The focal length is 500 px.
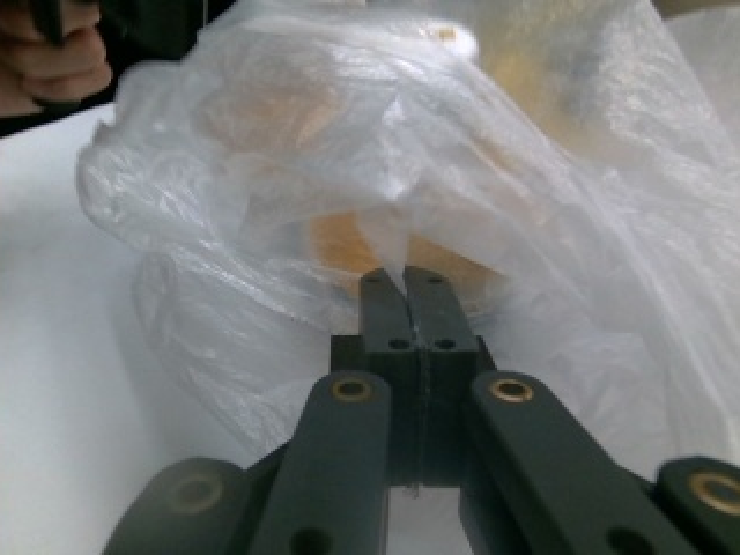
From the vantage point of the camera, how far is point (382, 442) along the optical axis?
62 mm

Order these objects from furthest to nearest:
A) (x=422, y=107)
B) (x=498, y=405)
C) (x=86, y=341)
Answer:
1. (x=86, y=341)
2. (x=422, y=107)
3. (x=498, y=405)

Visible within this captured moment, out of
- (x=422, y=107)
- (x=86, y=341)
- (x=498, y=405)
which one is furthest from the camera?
(x=86, y=341)

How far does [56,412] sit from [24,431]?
0.016 meters

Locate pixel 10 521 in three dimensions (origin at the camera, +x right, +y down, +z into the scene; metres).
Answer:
(-0.157, 0.107, 0.214)

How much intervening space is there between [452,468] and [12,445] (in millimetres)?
250

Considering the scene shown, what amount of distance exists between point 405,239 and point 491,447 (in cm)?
7.4

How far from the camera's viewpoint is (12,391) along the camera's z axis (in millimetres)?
261

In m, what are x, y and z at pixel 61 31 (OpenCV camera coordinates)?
(-0.126, -0.101, 0.200)

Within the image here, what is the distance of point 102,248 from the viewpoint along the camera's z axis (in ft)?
1.097

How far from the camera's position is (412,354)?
8.4 centimetres

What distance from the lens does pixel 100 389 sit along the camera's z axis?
25.6 cm

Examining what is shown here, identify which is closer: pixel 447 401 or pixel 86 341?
pixel 447 401

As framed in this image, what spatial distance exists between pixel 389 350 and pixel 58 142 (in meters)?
0.480

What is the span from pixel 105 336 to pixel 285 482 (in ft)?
0.873

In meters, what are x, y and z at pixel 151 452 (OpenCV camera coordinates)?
(-0.101, 0.081, 0.229)

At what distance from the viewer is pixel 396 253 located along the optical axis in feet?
0.434

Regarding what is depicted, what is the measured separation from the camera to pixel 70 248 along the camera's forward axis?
0.339 metres

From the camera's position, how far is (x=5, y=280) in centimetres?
32.3

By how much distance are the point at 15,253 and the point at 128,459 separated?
20.5 cm

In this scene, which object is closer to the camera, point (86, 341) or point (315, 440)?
point (315, 440)

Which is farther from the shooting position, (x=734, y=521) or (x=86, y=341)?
(x=86, y=341)

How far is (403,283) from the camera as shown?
0.392 ft
